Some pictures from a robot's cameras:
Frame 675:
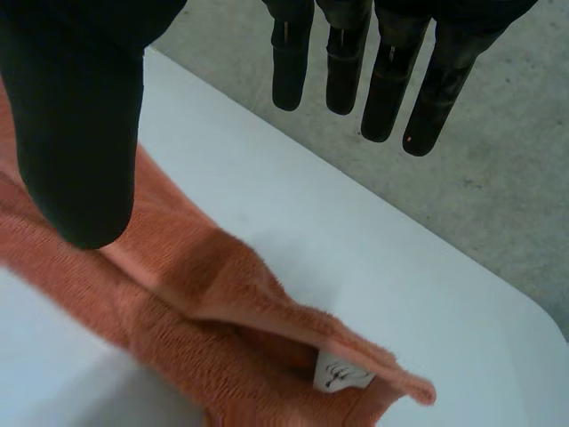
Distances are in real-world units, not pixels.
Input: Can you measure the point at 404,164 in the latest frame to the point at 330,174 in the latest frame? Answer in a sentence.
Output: The Euclidean distance from the point at 404,164 in the latest frame to the point at 330,174 in the latest frame measures 132 mm.
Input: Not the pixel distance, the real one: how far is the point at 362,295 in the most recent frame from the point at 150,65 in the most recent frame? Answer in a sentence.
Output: The actual distance between the point at 362,295 in the most recent frame and the point at 150,65 in the most recent frame is close to 568 mm.
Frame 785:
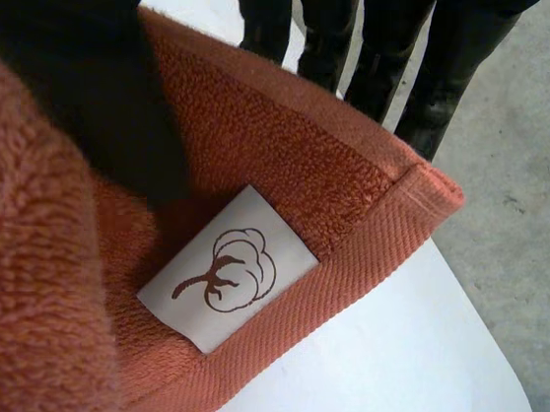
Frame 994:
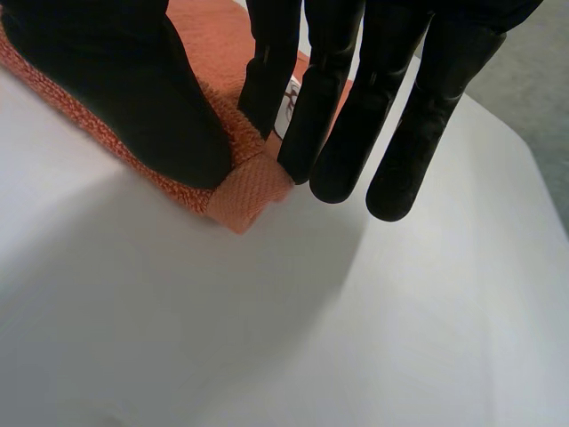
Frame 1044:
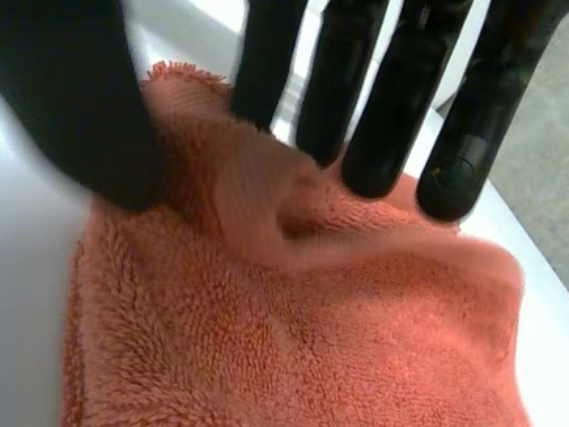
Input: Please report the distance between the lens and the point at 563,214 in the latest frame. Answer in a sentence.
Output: The camera is separated from the point at 563,214 in the latest frame by 666 mm.
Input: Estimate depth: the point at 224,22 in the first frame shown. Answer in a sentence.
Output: The point at 224,22 in the first frame shown sits 669 mm from the camera.
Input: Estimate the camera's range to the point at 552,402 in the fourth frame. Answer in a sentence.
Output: The distance between the lens and the point at 552,402 in the fourth frame is 383 mm.
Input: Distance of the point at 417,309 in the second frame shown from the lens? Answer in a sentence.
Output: Looking through the camera, the point at 417,309 in the second frame shown is about 375 mm away.
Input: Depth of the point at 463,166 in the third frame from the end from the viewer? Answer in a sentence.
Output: The camera sees the point at 463,166 in the third frame from the end at a depth of 501 mm.
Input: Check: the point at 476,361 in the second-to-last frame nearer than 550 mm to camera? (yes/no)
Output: yes
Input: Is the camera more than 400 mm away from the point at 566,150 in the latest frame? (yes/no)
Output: yes
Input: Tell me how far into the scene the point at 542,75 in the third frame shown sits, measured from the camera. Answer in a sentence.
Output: The point at 542,75 in the third frame shown lies at roughly 534 mm from the camera.
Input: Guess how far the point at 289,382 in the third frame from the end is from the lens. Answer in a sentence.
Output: Seen from the camera, the point at 289,382 in the third frame from the end lies at a depth of 188 mm.
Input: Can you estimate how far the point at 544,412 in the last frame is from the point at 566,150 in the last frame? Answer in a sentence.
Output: The straight-line distance between the point at 566,150 in the last frame and the point at 544,412 in the last frame is 440 mm.
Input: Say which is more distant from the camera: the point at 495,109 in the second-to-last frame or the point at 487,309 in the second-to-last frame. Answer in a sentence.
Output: Out of the point at 495,109 in the second-to-last frame and the point at 487,309 in the second-to-last frame, the one further from the camera is the point at 495,109 in the second-to-last frame.
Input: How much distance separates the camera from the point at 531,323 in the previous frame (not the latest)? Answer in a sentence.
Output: The image puts the point at 531,323 in the previous frame (not the latest) at a depth of 277 mm.
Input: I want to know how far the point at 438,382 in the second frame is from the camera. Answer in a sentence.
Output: The distance between the lens and the point at 438,382 in the second frame is 324 mm.
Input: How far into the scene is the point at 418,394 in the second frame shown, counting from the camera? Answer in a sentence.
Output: By my estimate, the point at 418,394 in the second frame shown is 290 mm from the camera.
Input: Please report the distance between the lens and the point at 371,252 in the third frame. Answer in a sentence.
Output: The estimated depth of the point at 371,252 in the third frame from the camera is 225 mm.
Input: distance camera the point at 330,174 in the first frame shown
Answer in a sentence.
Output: Relative to the camera, the point at 330,174 in the first frame shown sits at a depth of 631 mm.
